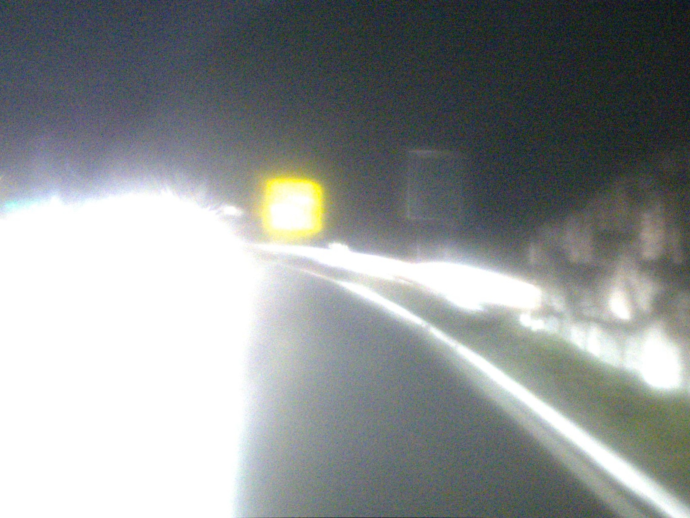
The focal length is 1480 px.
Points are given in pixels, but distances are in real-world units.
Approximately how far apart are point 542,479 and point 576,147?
80.3 feet

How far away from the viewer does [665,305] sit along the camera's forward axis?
12.9 m

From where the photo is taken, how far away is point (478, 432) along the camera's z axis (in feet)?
38.4

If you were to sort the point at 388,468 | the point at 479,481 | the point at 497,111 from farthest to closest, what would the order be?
the point at 497,111 > the point at 388,468 > the point at 479,481

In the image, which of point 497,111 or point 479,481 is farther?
point 497,111

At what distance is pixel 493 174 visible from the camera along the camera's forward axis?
42.6 m

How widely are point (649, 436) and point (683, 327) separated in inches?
74.7

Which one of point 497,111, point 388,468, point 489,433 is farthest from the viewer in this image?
point 497,111

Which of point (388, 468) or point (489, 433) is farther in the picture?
point (489, 433)

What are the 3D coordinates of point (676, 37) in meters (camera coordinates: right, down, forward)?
(7.15, -4.74, 31.78)

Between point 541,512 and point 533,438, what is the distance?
2.89 metres

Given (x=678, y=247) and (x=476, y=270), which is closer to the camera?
(x=678, y=247)

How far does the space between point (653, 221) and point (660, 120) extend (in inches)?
602

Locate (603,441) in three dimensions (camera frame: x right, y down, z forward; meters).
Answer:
(1.85, 1.29, 10.53)

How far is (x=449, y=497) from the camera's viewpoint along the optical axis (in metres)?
8.84

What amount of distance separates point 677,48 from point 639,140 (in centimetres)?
392

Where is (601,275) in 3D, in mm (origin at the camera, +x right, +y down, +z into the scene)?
(2772, 177, 15943)

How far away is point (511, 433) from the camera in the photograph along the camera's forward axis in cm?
1147

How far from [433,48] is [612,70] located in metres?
21.4

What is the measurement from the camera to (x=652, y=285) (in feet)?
44.1

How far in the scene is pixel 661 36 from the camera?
37.6m

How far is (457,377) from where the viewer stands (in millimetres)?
15983

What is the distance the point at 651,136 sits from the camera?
29.2 meters
